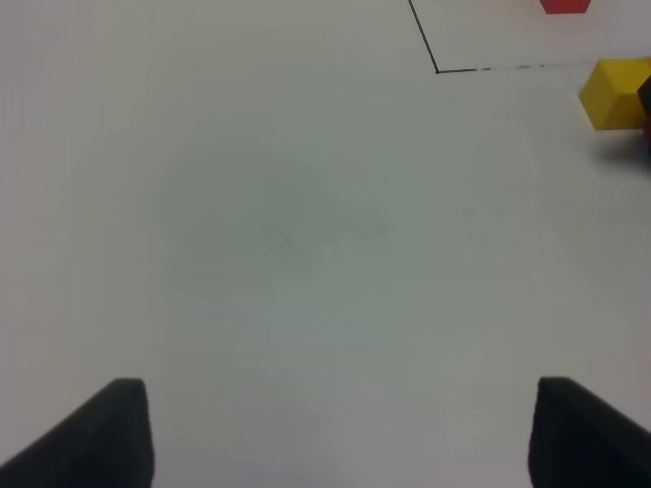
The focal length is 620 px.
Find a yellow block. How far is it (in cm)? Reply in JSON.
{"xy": [611, 102], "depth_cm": 47.2}
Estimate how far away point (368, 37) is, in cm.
54.1
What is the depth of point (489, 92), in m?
0.51
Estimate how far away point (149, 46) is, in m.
0.51
